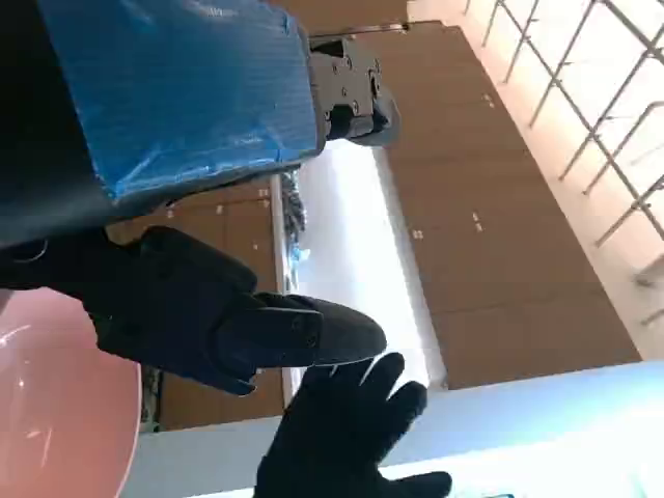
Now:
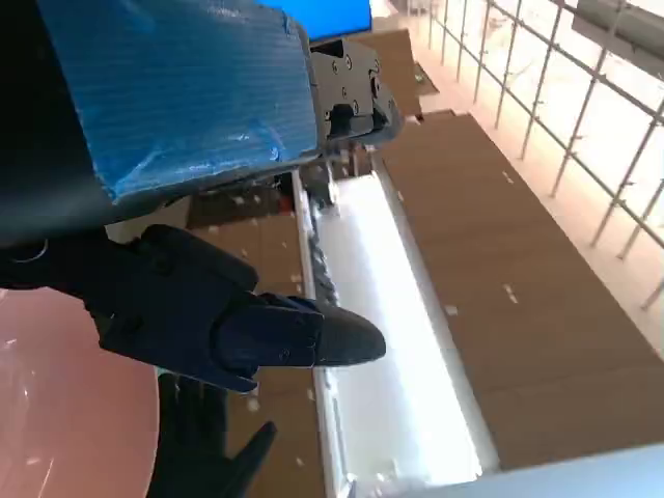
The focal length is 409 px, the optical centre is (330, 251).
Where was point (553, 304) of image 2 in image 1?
[516, 234]
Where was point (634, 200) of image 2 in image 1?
[609, 136]
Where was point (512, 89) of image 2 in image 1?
[506, 2]
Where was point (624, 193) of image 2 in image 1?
[600, 127]
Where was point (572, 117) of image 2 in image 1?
[564, 41]
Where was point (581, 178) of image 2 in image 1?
[562, 109]
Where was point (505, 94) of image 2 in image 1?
[499, 7]
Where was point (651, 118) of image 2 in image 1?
[644, 48]
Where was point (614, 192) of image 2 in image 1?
[592, 126]
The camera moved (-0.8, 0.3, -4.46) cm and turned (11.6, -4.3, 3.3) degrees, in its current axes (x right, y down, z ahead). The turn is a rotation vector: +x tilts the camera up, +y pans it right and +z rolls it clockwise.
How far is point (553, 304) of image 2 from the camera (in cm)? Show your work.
Same point in image 1: (516, 234)
Lens distortion: small
Without the rotation = (516, 234) rotated by (-11.6, 4.3, -3.3) degrees = (558, 306)
Parallax in x = 558 - 553 = 5 px, too small to triangulate
Depth by eye ≈ 209.2 cm
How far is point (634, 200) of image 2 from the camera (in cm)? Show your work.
Same point in image 1: (609, 136)
Lens distortion: small
Without the rotation = (609, 136) rotated by (-11.6, 4.3, -3.3) degrees = (639, 201)
Parallax in x = 639 - 634 = 5 px, too small to triangulate
Depth by eye ≈ 280.3 cm
